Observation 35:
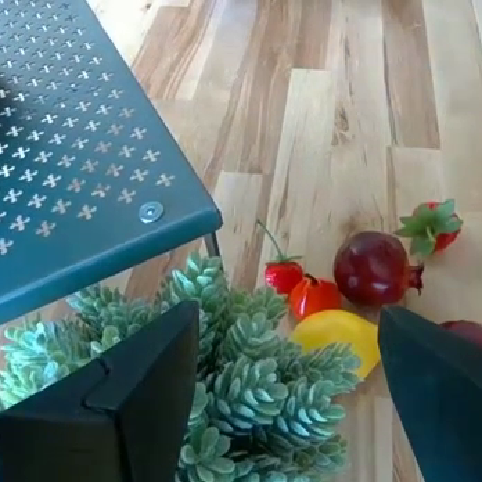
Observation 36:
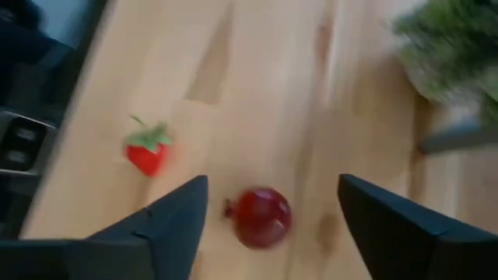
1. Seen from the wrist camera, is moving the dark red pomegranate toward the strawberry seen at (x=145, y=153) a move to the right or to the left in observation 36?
left
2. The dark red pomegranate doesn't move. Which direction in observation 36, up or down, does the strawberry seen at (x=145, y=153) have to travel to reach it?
down
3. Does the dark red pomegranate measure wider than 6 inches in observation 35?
no
